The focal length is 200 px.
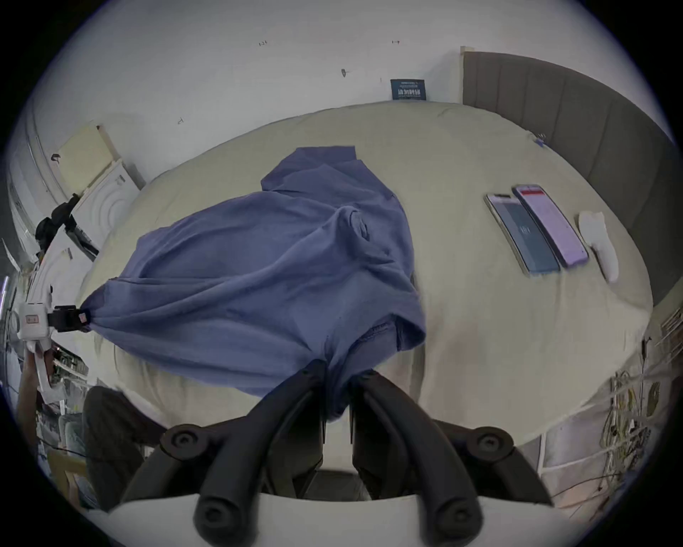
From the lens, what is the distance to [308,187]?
272 mm

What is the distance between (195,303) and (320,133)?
21.60 inches

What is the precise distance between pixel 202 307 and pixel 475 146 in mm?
567

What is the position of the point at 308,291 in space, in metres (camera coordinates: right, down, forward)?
(-0.032, 0.016, 0.192)

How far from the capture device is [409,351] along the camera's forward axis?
15.9cm

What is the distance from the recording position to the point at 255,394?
0.521 feet

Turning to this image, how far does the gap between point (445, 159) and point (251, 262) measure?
37.0 centimetres

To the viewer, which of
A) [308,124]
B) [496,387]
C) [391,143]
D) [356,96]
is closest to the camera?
[496,387]

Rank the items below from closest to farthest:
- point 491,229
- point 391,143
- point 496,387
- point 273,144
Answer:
point 496,387, point 491,229, point 391,143, point 273,144

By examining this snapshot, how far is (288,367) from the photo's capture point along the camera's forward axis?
0.523ft

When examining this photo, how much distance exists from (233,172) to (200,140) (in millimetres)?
884

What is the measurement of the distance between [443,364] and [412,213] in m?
0.184

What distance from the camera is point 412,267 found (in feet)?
0.659

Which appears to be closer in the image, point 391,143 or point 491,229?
point 491,229

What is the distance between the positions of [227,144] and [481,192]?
105.5 cm

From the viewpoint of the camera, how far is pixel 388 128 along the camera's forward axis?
0.438m

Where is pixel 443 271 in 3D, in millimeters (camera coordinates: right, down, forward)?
(106, -3, 194)

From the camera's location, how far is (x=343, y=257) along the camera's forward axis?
0.678ft

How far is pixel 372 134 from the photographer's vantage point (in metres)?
0.420

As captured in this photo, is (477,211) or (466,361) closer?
(466,361)

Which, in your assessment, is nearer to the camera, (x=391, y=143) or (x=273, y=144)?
(x=391, y=143)

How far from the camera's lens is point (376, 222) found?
0.762 feet

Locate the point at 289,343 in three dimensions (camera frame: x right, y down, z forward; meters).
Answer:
(-0.046, 0.062, 0.169)
